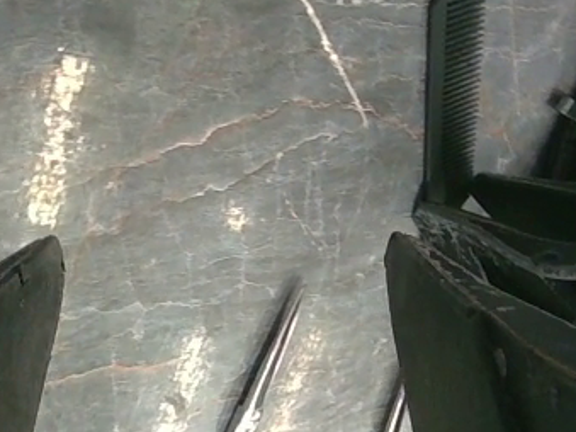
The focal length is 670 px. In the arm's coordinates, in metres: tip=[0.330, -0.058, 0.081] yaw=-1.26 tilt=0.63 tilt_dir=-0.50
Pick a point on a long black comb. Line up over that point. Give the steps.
Long black comb: at (456, 11)
Going straight down, the gripper lands at: (115, 133)
Error right in the picture ≈ 0.137 m
Error up in the picture ≈ 0.023 m
Picture right, in the arm's axes = (cos(yaw), sin(yaw)) = (cos(-1.26), sin(-1.26)) = (0.306, -0.952)
Picture up, in the arm's axes = (-sin(yaw), cos(yaw)) = (0.952, 0.306)
Move = error right * picture right + error up * picture up = 0.137 * (0.306, -0.952) + 0.023 * (0.952, 0.306) = (0.064, -0.123) m
Goal = tip + move = (0.330, -0.058) + (0.064, -0.123) = (0.394, -0.181) m
Distance to move = sqrt(0.064^2 + (-0.123)^2) = 0.139 m
Lined up before moving (within 0.02 m)? 0.139 >= 0.02, so no
